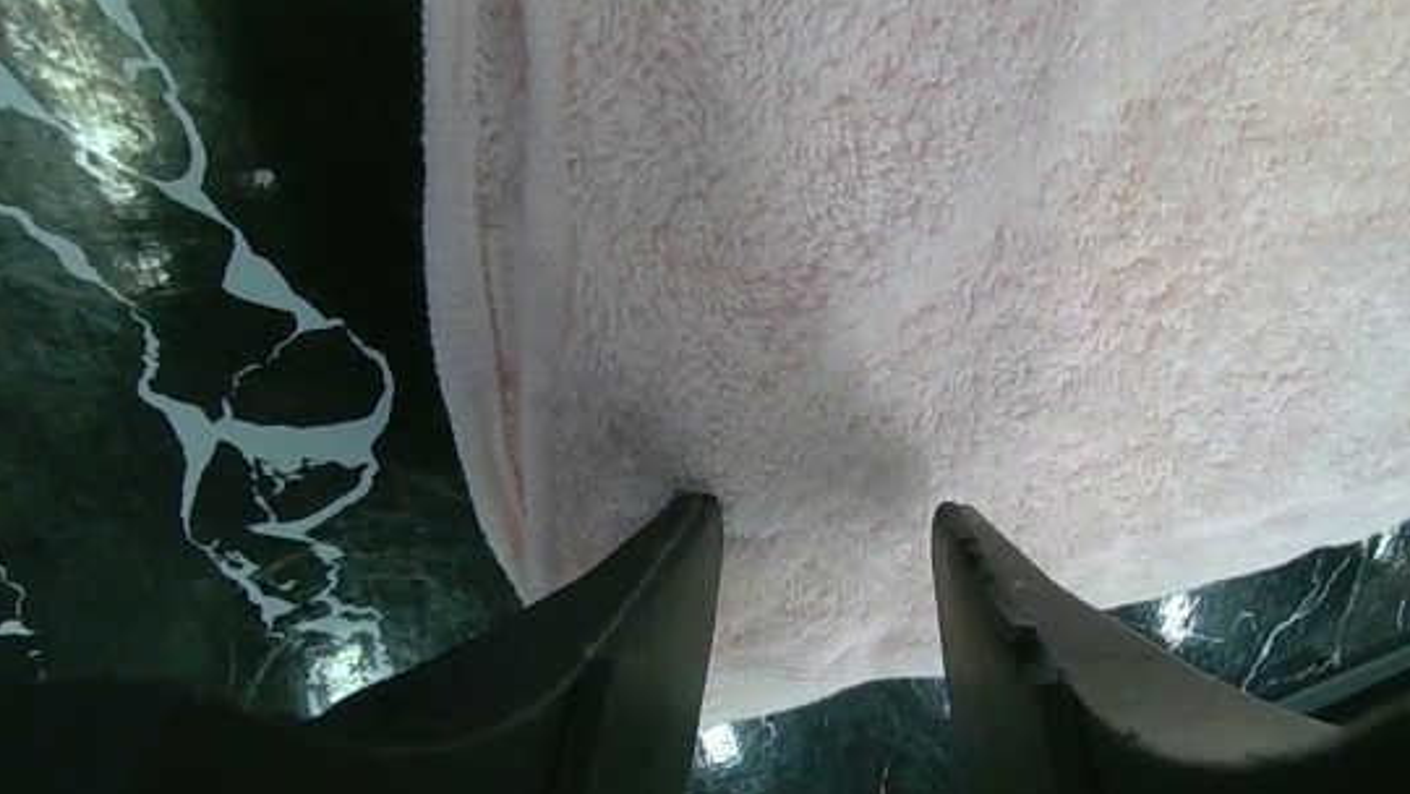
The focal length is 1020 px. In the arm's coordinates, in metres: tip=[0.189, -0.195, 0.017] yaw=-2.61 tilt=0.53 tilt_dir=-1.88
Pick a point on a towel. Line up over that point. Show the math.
Towel: pixel (1126, 158)
Spot straight below the gripper: (801, 508)
Offset right in the picture ≈ 0.051 m
Offset up in the picture ≈ 0.049 m
Picture right, in the arm's axes = (cos(yaw), sin(yaw)) = (cos(-2.61), sin(-2.61)) = (-0.862, -0.507)
Picture up, in the arm's axes = (-sin(yaw), cos(yaw)) = (0.507, -0.862)
Move = offset right · picture right + offset up · picture up = 0.051 · (-0.862, -0.507) + 0.049 · (0.507, -0.862) = (-0.019, -0.068) m
Goal = tip + move = (0.189, -0.195) + (-0.019, -0.068) = (0.170, -0.263) m
Length of the move = √((-0.019)² + (-0.068)²) = 0.071 m
Lined up already (within 0.02 m)? 0.071 ≥ 0.02, so no
